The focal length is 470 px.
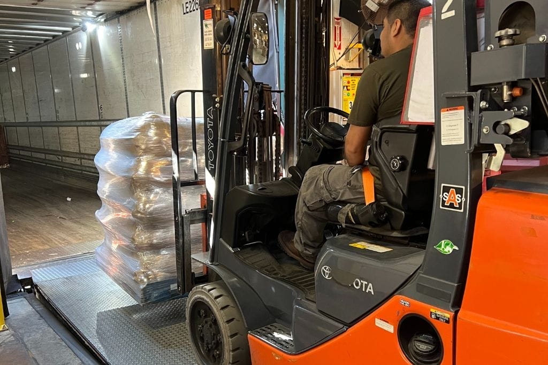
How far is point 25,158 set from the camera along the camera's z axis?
730 inches

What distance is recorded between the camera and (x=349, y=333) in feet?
6.56

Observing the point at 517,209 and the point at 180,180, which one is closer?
the point at 517,209

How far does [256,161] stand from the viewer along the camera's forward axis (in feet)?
11.8

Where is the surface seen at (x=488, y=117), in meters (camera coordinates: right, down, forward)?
(0.66, -0.20, 1.45)

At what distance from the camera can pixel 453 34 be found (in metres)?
1.55

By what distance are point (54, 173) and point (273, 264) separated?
43.4 feet

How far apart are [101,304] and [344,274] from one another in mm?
2831

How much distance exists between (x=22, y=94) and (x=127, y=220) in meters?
16.0

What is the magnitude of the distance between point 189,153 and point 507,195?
10.3 ft

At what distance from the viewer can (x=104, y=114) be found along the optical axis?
11180 millimetres

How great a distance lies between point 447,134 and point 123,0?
8.08 m

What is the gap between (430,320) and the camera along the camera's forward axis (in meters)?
1.63

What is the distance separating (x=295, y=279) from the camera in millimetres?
2676

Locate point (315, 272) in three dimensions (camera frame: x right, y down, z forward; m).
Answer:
(0.19, 0.42, 2.18)

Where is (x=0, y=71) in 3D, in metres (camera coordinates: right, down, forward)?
(-11.43, -4.65, 19.52)

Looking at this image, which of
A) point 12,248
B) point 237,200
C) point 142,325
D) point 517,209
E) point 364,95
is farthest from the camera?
point 12,248

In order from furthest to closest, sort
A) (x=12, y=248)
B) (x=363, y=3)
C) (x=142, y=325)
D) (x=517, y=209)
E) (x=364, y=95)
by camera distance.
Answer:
(x=12, y=248) → (x=363, y=3) → (x=142, y=325) → (x=364, y=95) → (x=517, y=209)

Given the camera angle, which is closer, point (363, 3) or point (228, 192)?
point (228, 192)

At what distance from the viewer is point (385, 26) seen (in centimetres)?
225

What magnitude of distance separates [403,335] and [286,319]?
3.26 ft

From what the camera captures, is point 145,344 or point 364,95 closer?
point 364,95

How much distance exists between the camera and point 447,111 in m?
1.57
